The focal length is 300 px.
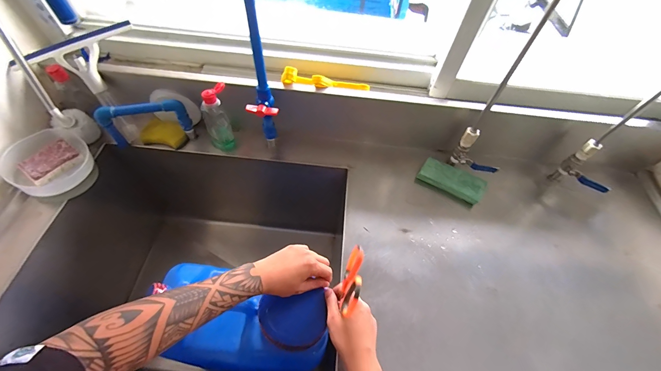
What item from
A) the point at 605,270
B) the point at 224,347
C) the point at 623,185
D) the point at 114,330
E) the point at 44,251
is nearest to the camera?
the point at 114,330

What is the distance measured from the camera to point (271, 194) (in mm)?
983

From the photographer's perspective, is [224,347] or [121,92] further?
[121,92]

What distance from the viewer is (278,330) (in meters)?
0.48

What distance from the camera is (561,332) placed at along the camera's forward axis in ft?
1.84

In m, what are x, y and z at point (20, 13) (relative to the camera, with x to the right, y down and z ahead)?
(-0.671, -0.373, 0.640)

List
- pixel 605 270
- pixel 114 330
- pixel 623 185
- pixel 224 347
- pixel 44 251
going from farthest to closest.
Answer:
pixel 623 185 > pixel 605 270 > pixel 44 251 > pixel 224 347 > pixel 114 330

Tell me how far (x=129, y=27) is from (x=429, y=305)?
0.85 metres

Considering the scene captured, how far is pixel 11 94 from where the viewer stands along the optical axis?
2.041ft

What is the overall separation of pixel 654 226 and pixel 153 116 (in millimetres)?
1206

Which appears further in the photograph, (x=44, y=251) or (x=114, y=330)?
(x=44, y=251)

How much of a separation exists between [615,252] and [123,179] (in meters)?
1.21

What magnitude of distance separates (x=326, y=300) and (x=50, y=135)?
676 millimetres

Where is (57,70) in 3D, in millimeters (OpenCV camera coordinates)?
(-573, -242, 620)

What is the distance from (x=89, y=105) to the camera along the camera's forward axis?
0.70 metres

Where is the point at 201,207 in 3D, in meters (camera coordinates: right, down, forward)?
(-0.419, 0.071, 0.960)

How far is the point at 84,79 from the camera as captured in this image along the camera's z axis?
624 millimetres

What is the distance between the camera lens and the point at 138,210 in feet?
2.84

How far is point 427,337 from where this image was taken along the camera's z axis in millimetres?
536

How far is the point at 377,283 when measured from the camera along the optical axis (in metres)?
0.58

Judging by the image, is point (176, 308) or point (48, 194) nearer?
point (176, 308)

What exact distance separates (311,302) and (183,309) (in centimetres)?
20.7

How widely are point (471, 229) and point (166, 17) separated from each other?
1.08 m
